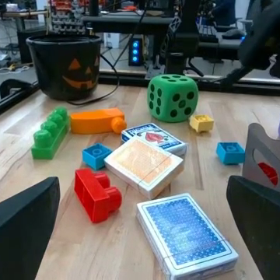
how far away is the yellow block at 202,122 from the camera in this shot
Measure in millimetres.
About 475 mm.
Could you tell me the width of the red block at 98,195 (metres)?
About 0.043 m.
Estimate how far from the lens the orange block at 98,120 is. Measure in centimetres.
About 46.3 cm.
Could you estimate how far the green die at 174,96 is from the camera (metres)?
About 0.487 m.
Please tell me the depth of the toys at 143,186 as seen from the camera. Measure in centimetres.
About 31.5 cm.
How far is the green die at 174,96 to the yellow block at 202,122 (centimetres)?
About 7.2 cm.
